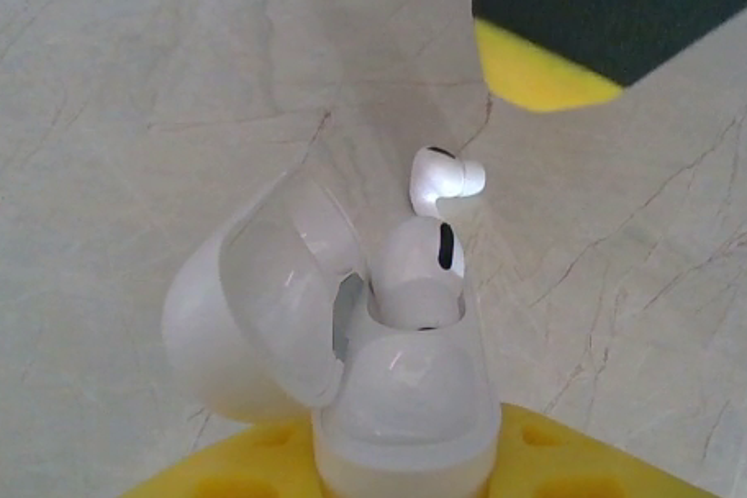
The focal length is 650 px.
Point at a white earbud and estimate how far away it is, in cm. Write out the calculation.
Pixel: (441, 174)
Edge pixels: (410, 182), (484, 182)
Span in the image = 484 − 410 = 74 px
Real span ≈ 2.4 cm
Depth = focal length × real span / span in the image = 650 × 2.4 / 74 = 21.1 cm
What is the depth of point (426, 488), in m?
0.062
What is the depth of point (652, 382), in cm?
18.3
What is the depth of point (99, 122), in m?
0.209
